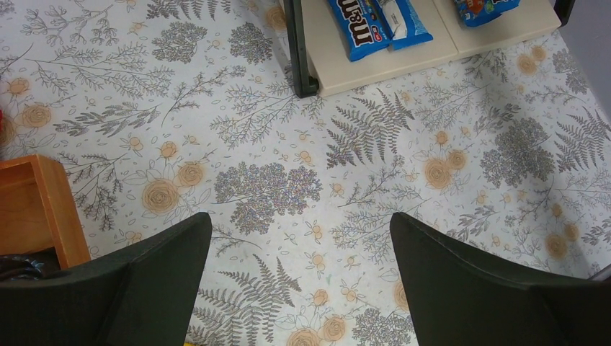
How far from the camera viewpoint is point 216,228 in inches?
14.13

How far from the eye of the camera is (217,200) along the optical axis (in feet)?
1.198

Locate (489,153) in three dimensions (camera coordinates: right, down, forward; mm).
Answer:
(279, -34, 471)

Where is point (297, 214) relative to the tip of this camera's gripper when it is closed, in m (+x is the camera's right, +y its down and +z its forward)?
(-0.009, 0.028, 0.234)

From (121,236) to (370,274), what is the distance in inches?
11.55

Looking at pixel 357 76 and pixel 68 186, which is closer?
pixel 68 186

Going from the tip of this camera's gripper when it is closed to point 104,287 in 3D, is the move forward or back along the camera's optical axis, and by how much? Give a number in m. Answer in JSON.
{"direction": "back", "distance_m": 0.080}

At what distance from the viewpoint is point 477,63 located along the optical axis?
50.3cm

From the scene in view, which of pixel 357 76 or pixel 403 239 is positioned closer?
pixel 403 239

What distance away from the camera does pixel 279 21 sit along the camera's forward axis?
43.3 centimetres

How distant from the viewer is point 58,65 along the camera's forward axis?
13.98 inches

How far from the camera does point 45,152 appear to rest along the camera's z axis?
33.3 cm

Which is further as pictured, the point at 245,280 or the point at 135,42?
the point at 135,42

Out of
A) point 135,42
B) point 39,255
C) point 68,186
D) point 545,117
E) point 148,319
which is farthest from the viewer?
point 545,117

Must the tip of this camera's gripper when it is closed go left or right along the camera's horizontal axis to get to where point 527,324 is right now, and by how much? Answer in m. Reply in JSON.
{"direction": "right", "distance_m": 0.045}

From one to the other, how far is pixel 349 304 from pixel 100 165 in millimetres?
330

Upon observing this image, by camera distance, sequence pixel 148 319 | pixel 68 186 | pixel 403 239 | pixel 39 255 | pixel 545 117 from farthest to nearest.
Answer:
pixel 545 117
pixel 68 186
pixel 39 255
pixel 403 239
pixel 148 319

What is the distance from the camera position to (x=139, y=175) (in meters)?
0.351

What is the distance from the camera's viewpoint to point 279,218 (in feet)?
1.238

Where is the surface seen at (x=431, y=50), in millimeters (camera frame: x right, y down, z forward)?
(181, -183, 449)

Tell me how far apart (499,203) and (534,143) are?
130 mm

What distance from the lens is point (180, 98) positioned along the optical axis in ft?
1.245

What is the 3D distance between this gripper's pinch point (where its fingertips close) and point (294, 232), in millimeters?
235

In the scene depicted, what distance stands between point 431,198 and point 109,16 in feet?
1.581

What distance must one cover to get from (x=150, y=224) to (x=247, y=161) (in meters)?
0.130

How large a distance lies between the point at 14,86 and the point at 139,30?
14.8cm

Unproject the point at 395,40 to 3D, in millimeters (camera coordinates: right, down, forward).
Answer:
(121, -185, 420)
